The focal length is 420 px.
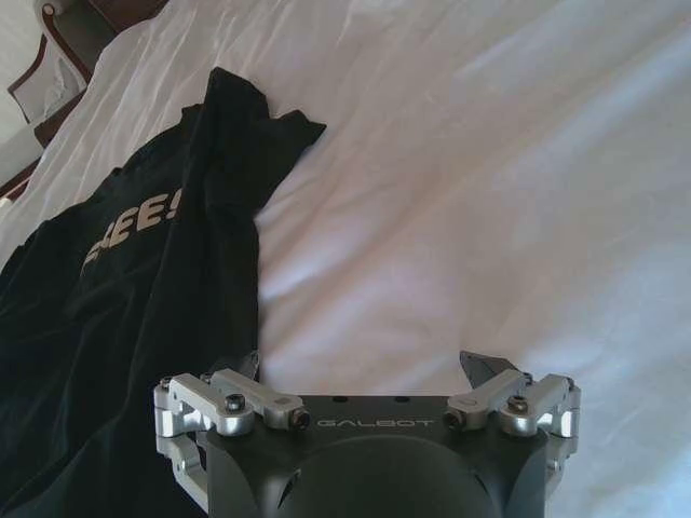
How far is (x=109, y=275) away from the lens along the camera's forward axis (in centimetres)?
43.3

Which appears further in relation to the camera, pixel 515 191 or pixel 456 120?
pixel 456 120

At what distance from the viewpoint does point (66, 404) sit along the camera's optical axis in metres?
0.333

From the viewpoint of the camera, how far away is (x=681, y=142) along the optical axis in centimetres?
20.8

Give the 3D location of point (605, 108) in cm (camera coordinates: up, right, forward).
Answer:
(9.0, 15.3, 24.1)

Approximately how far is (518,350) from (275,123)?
1.177 ft

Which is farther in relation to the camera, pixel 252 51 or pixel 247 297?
pixel 252 51

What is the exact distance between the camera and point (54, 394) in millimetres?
370

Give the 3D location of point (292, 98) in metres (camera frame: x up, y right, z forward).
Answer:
(0.192, -0.056, 0.490)

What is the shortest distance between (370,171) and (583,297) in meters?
0.180

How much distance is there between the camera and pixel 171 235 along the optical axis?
390 mm

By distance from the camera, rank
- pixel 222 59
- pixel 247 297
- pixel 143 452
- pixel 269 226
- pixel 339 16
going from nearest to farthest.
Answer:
pixel 143 452
pixel 247 297
pixel 269 226
pixel 339 16
pixel 222 59

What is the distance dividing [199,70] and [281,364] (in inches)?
25.42

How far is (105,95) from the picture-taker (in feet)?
3.413

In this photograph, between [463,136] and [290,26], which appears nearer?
[463,136]

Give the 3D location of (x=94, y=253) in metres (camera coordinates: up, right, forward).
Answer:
(0.012, -0.301, 0.514)

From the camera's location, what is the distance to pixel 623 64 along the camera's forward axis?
0.250m

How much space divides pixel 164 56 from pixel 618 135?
0.939 metres

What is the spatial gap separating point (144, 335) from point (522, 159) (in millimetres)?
290

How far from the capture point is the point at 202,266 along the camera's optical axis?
0.361 metres

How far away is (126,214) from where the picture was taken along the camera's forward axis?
1.641 ft

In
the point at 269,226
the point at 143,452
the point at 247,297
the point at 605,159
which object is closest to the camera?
the point at 605,159

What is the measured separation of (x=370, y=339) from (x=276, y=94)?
0.384 m
